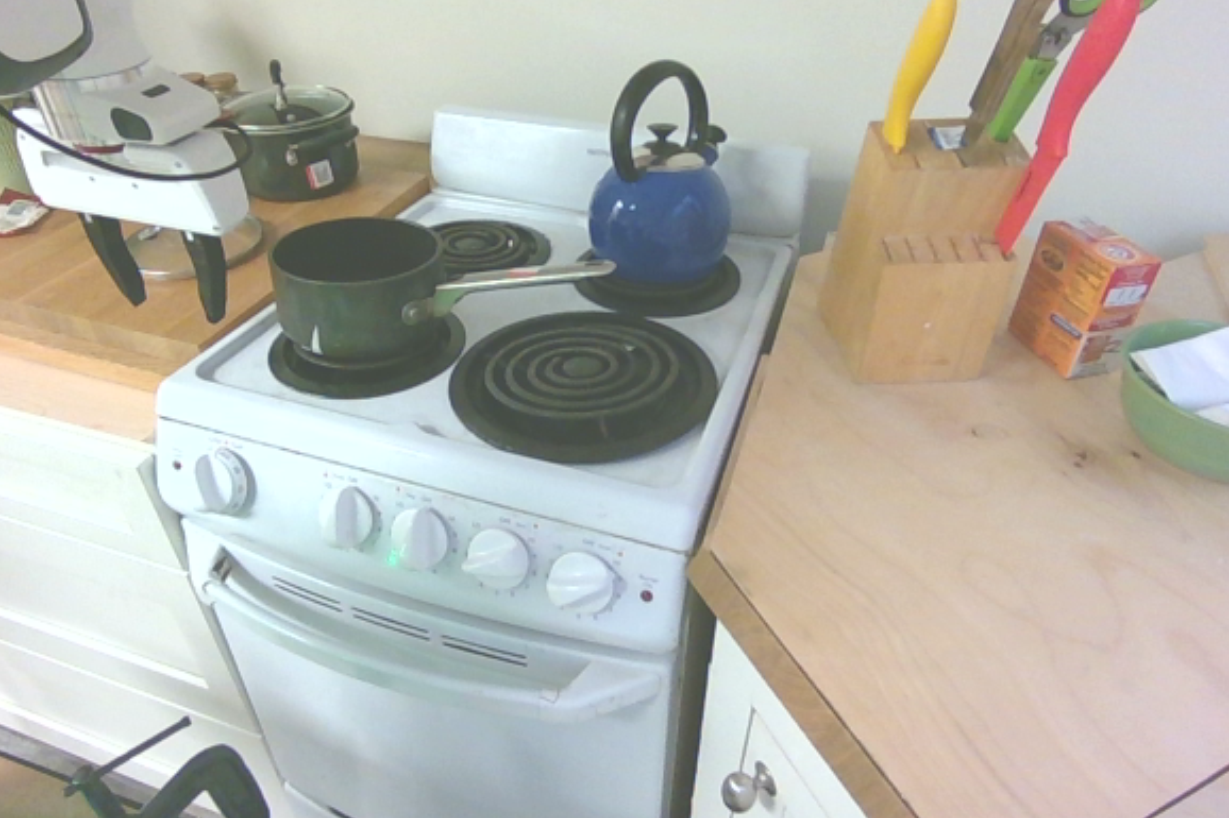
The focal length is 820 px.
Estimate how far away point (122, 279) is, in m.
0.728
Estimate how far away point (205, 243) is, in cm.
67.5
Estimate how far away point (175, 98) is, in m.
0.607
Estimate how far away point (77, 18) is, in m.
0.539
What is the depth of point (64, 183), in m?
0.673
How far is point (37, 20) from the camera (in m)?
0.512
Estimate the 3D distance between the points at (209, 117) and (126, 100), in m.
0.056
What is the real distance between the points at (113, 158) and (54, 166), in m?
0.069
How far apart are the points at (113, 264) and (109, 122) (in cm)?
16.9
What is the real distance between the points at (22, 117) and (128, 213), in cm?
11.7
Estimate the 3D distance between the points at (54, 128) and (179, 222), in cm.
10.3
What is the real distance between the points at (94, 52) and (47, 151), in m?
0.131
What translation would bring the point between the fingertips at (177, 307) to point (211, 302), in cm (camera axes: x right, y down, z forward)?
4.5, -0.1, -3.2
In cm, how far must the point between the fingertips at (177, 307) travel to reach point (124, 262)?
5.7
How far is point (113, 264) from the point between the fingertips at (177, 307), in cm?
6.2
